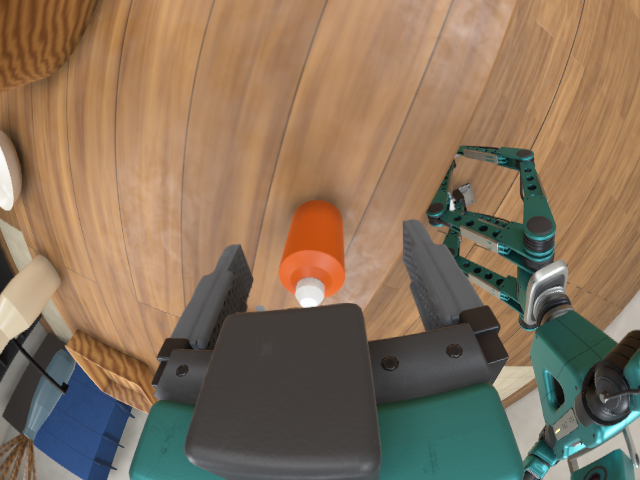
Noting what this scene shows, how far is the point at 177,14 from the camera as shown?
212 mm

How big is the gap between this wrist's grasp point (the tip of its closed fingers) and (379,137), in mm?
205

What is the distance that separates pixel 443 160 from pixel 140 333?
80.1cm

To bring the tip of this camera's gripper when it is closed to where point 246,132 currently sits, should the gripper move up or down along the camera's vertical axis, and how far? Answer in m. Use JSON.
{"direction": "up", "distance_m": 0.139}

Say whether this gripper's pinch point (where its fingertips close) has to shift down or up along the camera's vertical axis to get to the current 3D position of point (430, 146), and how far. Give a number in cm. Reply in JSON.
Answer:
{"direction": "up", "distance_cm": 12.3}

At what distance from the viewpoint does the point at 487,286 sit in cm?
73.0

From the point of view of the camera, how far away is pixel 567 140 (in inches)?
37.91

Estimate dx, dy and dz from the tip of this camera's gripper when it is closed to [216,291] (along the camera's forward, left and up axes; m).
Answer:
(-0.040, 0.050, -0.017)

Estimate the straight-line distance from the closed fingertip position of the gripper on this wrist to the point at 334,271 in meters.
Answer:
0.112

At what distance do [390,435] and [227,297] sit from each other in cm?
10.2

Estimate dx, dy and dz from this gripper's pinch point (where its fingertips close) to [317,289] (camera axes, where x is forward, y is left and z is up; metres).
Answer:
(0.091, 0.004, -0.039)

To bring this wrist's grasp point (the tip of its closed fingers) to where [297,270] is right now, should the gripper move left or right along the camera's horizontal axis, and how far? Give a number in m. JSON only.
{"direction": "left", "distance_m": 0.024}

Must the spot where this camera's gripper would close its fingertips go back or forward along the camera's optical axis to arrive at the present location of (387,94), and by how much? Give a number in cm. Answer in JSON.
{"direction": "forward", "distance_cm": 11.3}

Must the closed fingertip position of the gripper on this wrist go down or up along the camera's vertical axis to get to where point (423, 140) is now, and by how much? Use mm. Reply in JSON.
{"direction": "up", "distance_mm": 129}

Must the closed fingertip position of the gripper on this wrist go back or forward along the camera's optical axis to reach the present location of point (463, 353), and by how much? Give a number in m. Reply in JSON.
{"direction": "back", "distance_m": 0.099}

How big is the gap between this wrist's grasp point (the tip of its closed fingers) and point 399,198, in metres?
0.223

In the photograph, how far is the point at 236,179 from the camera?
0.341 metres

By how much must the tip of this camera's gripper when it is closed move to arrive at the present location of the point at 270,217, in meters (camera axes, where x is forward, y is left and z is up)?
(0.215, 0.071, 0.039)

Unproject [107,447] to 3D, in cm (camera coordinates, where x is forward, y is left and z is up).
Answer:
(201.5, 285.2, -278.5)

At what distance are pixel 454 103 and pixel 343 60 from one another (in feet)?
0.462
